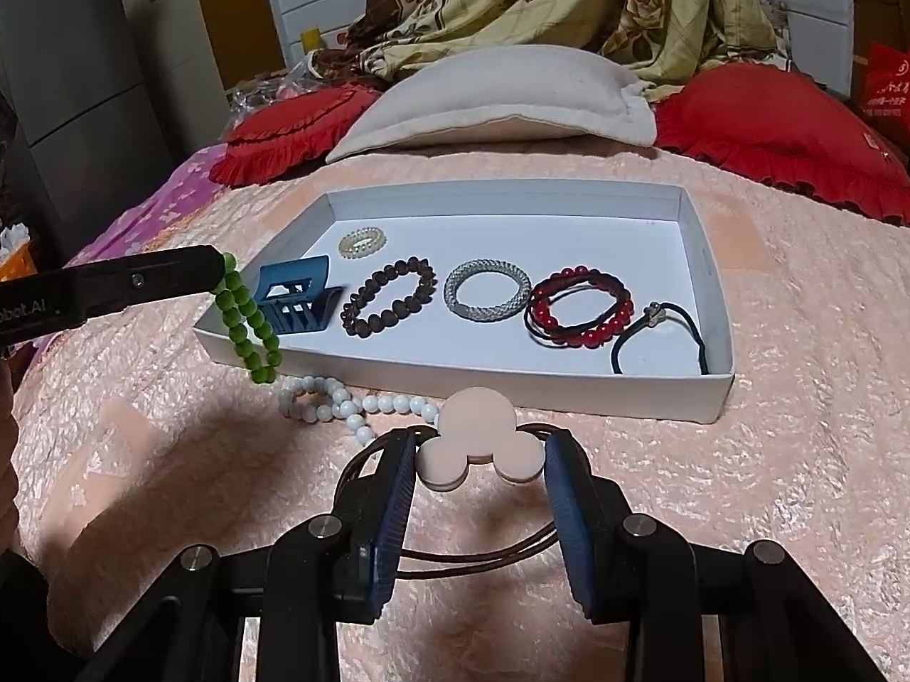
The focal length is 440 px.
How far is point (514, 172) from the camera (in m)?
0.442
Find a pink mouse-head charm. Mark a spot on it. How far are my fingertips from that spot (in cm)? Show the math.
Where the fingertips would meet: at (475, 453), depth ~ 12.9 cm
Pink mouse-head charm: at (477, 418), depth ~ 12.9 cm
Forward = object depth - fingertip depth = 12.9 - 12.9 = 0.0 cm
Right of the fingertips ~ 0.1 cm
Down from the fingertips ~ -1.1 cm
Straight-line distance = sqrt(forward**2 + right**2 + down**2) = sqrt(0.0**2 + 0.1**2 + (-1.1)**2) = 1.1 cm
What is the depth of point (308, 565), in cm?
6.5
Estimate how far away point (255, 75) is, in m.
1.221
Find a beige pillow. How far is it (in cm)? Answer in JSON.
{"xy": [501, 91], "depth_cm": 45.5}
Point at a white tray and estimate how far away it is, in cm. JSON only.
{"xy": [643, 233], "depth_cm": 32.1}
